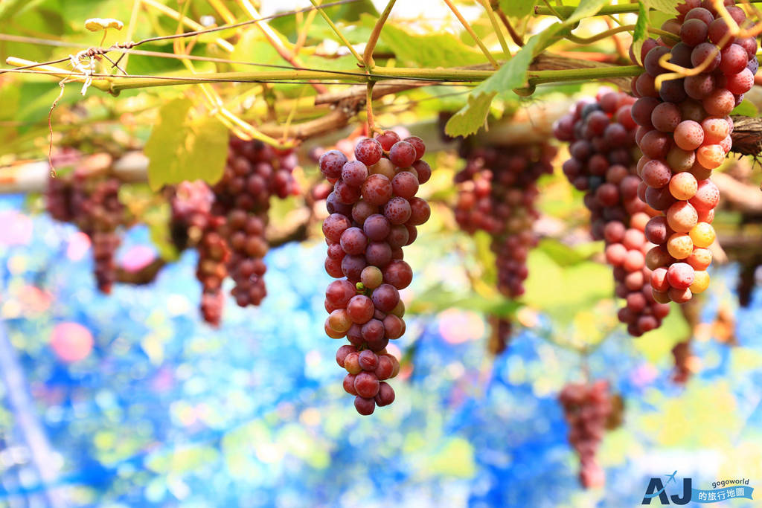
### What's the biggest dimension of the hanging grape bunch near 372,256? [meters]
Roughly 0.183m.

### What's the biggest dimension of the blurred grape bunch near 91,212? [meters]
Roughly 0.181m.

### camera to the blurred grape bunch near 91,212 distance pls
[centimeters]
Roughly 128.9cm.

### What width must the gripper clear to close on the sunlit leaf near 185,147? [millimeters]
Roughly 87mm.

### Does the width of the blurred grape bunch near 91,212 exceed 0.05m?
Yes.

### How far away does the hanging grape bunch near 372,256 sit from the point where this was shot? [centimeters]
Roughly 62.4cm.

